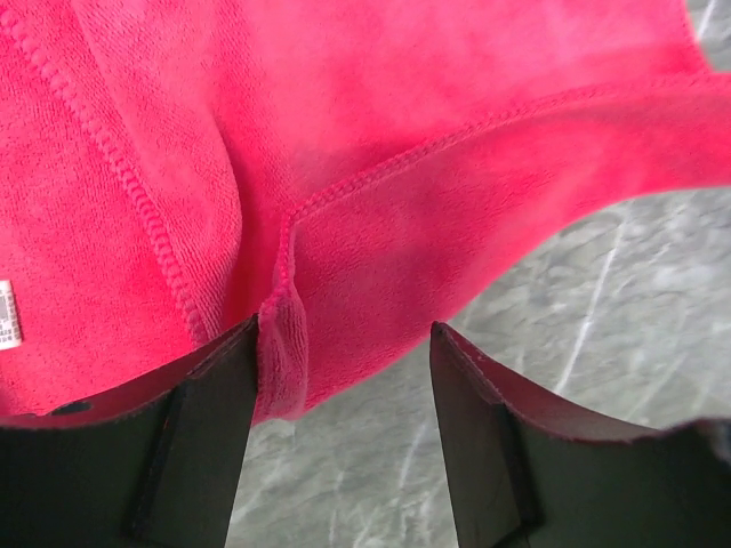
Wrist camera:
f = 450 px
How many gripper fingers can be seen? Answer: Two fingers
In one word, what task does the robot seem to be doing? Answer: Folding
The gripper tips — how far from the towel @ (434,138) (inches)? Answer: 3.2
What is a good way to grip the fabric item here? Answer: Pinch it by its edge
